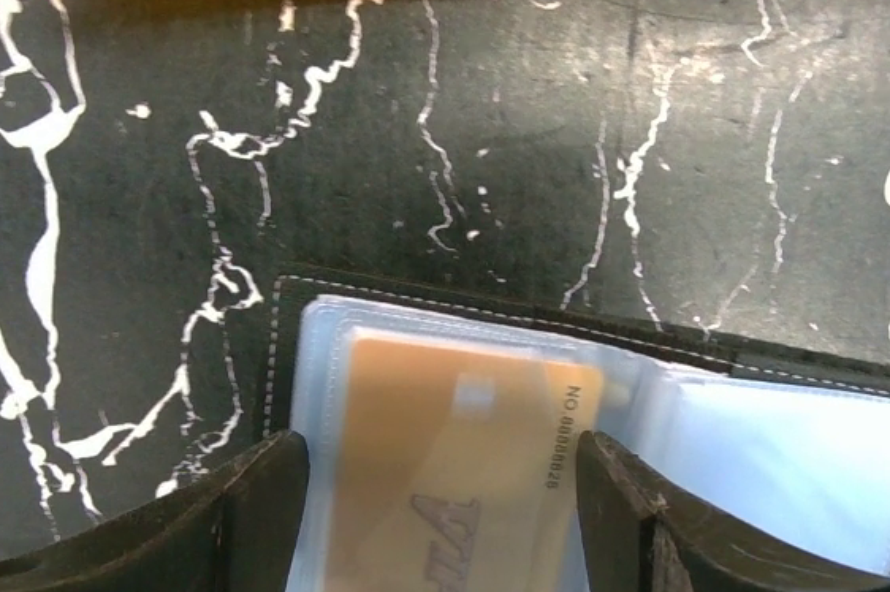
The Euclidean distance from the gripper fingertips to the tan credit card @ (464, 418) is 1 centimetre.
